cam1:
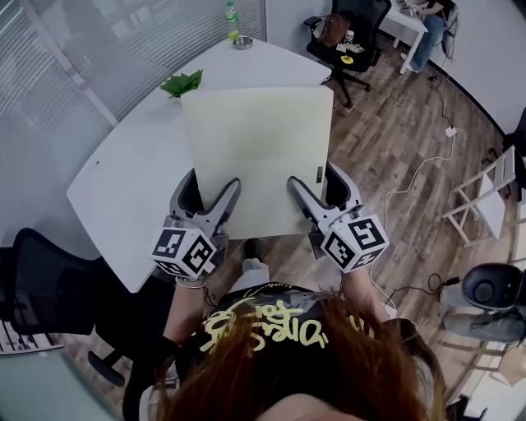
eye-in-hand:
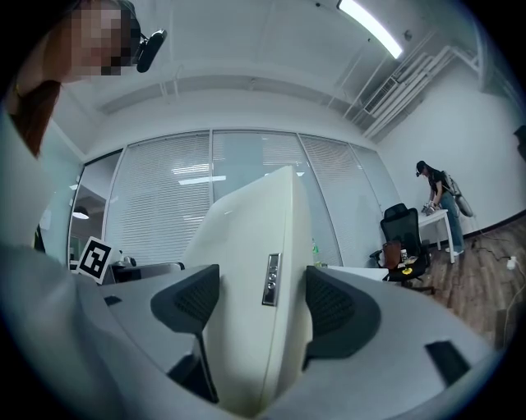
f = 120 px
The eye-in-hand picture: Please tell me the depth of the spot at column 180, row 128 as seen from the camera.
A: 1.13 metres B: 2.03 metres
A: 1.13 metres
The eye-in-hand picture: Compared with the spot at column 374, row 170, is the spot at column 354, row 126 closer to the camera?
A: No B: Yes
A: No
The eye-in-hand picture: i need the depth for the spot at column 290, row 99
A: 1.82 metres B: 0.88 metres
A: 1.82 metres
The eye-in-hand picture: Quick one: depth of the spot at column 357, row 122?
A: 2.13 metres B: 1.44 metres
A: 2.13 metres
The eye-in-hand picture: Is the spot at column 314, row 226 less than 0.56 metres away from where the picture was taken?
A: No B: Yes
A: No
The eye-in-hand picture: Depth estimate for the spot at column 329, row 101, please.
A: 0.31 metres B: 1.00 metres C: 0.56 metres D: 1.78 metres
D: 1.78 metres
